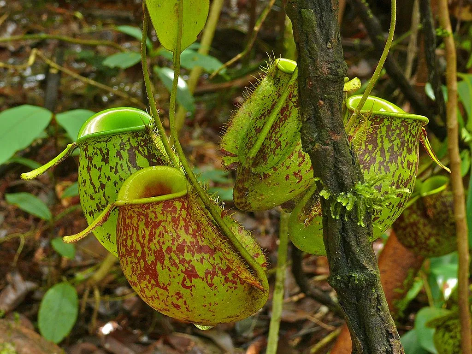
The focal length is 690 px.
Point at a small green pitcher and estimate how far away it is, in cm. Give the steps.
Location: (181, 251)
Opposite edges: (119, 191), (247, 316)
Size in pixels = √((247 - 119)² + (316 - 191)²) = 179 px
Real size ≈ 7.0 cm
Distance from the camera = focal length × real size / size in pixels = 690 × 7.0 / 179 = 27.0 cm
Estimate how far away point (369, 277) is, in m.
0.25
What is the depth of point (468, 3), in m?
0.63
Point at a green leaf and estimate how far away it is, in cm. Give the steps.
Location: (194, 60)
Opposite edges: (157, 51), (225, 69)
Size in pixels = √((225 - 157)² + (69 - 51)²) = 70 px
Real size ≈ 5.1 cm
Distance from the camera = focal length × real size / size in pixels = 690 × 5.1 / 70 = 50.3 cm
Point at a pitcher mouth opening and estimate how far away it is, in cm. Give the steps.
Location: (382, 109)
Opposite edges: (347, 99), (428, 120)
Size in pixels = √((428 - 347)² + (120 - 99)²) = 84 px
Real size ≈ 3.5 cm
Distance from the camera = focal length × real size / size in pixels = 690 × 3.5 / 84 = 28.8 cm
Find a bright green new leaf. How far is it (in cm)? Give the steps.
Location: (58, 312)
Opposite edges: (50, 340), (66, 282)
Size in pixels = √((66 - 50)² + (340 - 282)²) = 60 px
Real size ≈ 4.5 cm
Distance from the camera = focal length × real size / size in pixels = 690 × 4.5 / 60 = 51.8 cm
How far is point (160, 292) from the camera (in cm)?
27.3
